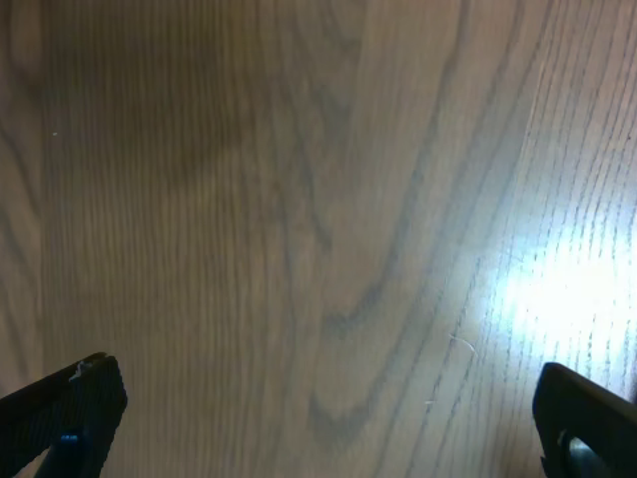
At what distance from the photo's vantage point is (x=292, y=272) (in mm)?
260

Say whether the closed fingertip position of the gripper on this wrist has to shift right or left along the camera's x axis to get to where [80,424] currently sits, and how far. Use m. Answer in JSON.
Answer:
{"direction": "left", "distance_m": 0.046}

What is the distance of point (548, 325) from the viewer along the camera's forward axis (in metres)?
0.26

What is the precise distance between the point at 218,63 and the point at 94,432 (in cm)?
20.3

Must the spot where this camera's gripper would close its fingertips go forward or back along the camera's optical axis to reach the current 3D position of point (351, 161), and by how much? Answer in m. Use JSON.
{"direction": "forward", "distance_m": 0.148}

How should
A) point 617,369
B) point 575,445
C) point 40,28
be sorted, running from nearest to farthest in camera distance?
point 575,445, point 40,28, point 617,369

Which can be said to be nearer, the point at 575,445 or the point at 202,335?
the point at 575,445

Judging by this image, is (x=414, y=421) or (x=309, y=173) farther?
(x=414, y=421)

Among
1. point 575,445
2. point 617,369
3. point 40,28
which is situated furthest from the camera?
point 617,369

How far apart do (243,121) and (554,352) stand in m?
0.23

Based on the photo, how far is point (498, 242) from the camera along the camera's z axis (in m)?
0.25

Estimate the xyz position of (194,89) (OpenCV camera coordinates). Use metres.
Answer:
(-0.069, -0.084, 0.240)

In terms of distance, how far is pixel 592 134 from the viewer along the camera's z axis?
0.761ft

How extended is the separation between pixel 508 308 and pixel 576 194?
7.6cm

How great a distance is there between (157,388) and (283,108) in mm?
196

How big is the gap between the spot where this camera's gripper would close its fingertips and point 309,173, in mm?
168

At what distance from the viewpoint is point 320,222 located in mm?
252

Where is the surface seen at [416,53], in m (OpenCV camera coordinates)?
(0.052, -0.099, 0.229)

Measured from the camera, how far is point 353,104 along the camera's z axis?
0.24 meters

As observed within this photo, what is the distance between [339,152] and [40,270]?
0.657 ft

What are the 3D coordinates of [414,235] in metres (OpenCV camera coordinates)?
(0.056, -0.002, 0.250)

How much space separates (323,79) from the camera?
235 millimetres

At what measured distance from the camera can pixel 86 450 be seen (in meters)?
0.08

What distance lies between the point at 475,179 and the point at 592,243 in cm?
7.8

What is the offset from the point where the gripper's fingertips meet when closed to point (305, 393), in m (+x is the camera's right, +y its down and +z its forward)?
(-0.009, 0.065, 0.181)

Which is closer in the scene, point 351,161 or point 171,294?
point 351,161

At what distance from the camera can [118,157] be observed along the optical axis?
0.824ft
